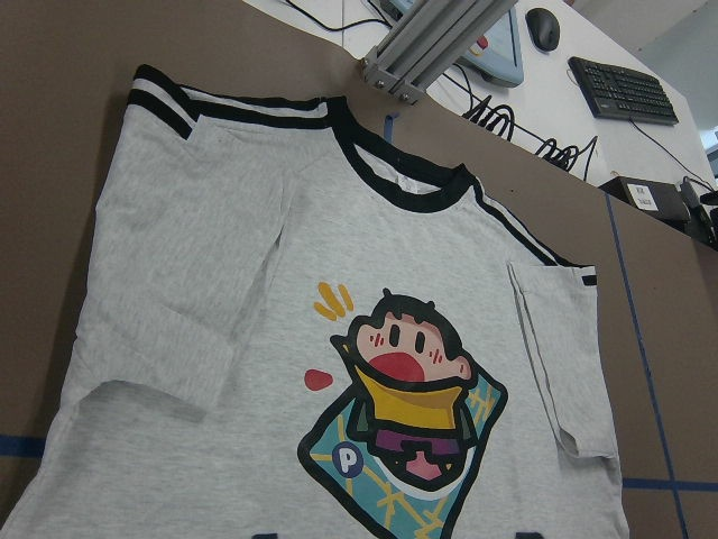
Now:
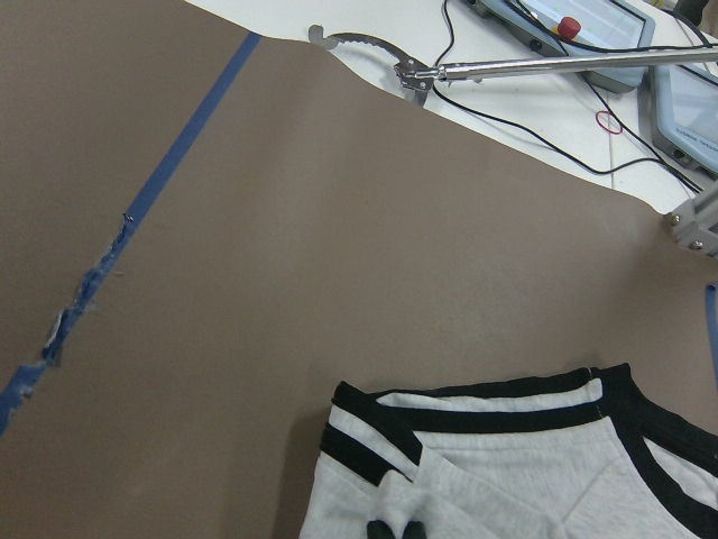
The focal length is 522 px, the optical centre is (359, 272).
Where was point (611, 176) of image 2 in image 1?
[342, 33]
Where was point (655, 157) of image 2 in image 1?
[381, 18]
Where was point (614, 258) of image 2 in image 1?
[314, 92]
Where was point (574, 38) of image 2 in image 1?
out of view
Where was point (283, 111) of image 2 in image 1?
out of view
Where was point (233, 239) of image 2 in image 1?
out of view
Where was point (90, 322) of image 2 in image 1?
out of view
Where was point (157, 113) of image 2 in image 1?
out of view
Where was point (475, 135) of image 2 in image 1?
out of view
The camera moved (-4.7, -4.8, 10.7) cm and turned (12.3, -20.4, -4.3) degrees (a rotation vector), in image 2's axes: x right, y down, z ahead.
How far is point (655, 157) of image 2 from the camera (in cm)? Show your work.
Match in image 1: (381, 18)
Lens distortion: small
Corrected for the turn = (381, 18) rotated by (-12.3, 20.4, 4.3) degrees = (585, 140)
Disparity in x = 585 - 655 = -70 px
Pixels from centre = 585 - 359 = 226 px
Depth = (focal length × move right - pixels from centre × move ahead) / disparity = (522 × (-4.7) - 226 × 10.7) / (-70) = (-2453.4 - 2418.2) / (-70) = -4871.6 / (-70) = 69.6 cm
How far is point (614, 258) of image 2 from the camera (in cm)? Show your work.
Match in image 1: (314, 92)
Lens distortion: small
Corrected for the turn = (314, 92) rotated by (-12.3, 20.4, 4.3) degrees = (511, 211)
Disparity in x = 511 - 614 = -103 px
Pixels from centre = 511 - 359 = 152 px
Depth = (focal length × move right - pixels from centre × move ahead) / disparity = (522 × (-4.7) - 152 × 10.7) / (-103) = (-2453.4 - 1626.4) / (-103) = -4079.8 / (-103) = 39.6 cm
